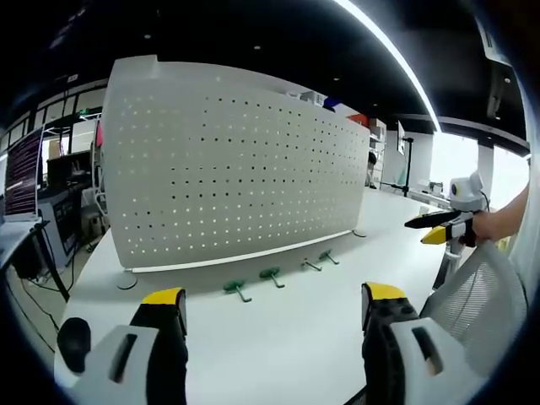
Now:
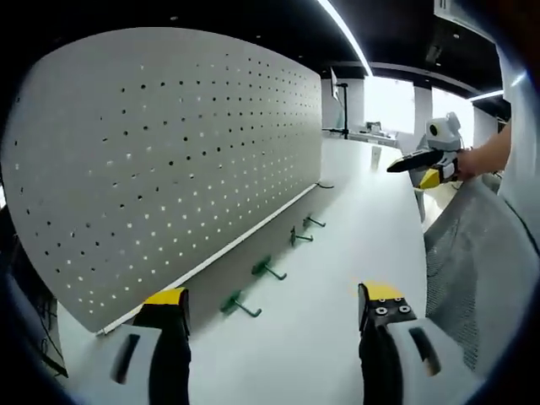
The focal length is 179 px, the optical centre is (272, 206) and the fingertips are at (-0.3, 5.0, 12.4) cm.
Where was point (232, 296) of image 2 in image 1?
[235, 282]
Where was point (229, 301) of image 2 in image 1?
[232, 285]
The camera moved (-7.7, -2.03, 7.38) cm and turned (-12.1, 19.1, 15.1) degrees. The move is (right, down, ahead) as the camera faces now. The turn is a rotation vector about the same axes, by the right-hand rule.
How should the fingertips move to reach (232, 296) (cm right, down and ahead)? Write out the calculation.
Same point in image 1: (235, 282)
Lens distortion: too large to triangulate
Depth by eye ≈ 21.2 cm
Right of the camera ≈ -5.4 cm
Down from the camera ≈ 12.0 cm
From the fingertips = (right, down, depth) - fingertips = (-5.4, 12.0, 21.2) - (-0.3, 5.0, 12.4) = (-5.1, 7.0, 8.8) cm
Between the fingers? no
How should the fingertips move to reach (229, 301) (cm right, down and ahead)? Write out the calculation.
Same point in image 1: (232, 285)
Lens distortion: too large to triangulate
Depth by eye ≈ 20.8 cm
Right of the camera ≈ -5.7 cm
Down from the camera ≈ 12.6 cm
From the fingertips = (right, down, depth) - fingertips = (-5.7, 12.6, 20.8) - (-0.3, 5.0, 12.4) = (-5.4, 7.6, 8.4) cm
Between the fingers? no
